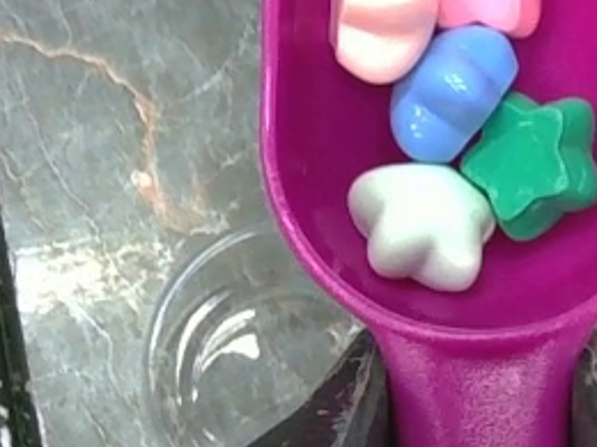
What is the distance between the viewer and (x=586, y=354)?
4.86 inches

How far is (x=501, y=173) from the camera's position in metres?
0.145

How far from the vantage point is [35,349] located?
0.319m

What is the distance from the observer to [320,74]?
0.148 m

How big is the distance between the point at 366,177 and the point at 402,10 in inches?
0.98

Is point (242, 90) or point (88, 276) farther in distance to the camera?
point (242, 90)

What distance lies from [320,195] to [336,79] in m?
0.020

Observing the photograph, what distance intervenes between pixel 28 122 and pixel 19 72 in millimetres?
18

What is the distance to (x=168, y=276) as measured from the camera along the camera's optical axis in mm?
328

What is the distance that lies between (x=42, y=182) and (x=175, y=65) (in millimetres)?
58

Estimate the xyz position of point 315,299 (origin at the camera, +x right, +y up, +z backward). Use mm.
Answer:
(7, -25, -330)

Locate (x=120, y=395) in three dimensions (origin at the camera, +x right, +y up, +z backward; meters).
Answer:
(-0.052, -0.052, -0.316)

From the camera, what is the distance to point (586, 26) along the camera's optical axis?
14.9cm

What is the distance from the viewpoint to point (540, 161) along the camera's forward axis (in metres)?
0.142

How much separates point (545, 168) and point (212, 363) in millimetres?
197

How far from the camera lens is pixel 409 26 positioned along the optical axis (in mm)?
146

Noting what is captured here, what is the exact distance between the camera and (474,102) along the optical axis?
0.145 meters

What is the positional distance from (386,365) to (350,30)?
52mm

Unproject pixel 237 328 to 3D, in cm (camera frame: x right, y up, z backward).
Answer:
(-1.8, -3.4, -32.5)
